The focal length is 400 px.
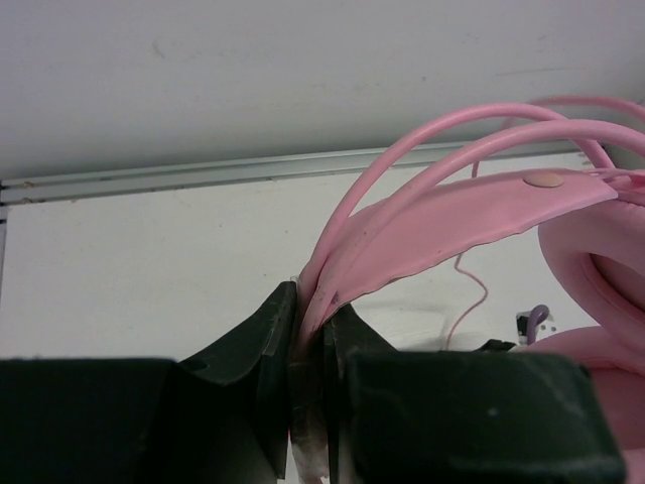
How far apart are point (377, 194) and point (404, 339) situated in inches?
10.00

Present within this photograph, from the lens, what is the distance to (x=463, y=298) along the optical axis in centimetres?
64.3

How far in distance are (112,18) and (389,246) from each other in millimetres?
491

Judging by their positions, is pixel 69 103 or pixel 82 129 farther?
pixel 82 129

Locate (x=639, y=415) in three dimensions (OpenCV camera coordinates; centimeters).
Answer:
(14.0, 7.6, 17.0)

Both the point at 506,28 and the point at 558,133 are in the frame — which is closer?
the point at 558,133

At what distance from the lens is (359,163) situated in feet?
2.39

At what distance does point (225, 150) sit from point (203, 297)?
0.26 meters

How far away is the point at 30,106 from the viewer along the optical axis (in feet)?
1.74

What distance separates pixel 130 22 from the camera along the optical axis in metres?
0.45

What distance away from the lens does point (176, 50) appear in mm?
498

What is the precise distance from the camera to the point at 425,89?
0.65 m

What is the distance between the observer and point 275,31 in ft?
1.64

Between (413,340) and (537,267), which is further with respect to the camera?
(537,267)

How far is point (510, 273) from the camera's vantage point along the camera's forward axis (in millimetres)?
674

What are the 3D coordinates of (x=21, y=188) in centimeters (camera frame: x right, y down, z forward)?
(-48.5, -8.9, 63.2)

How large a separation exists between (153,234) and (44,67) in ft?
0.83
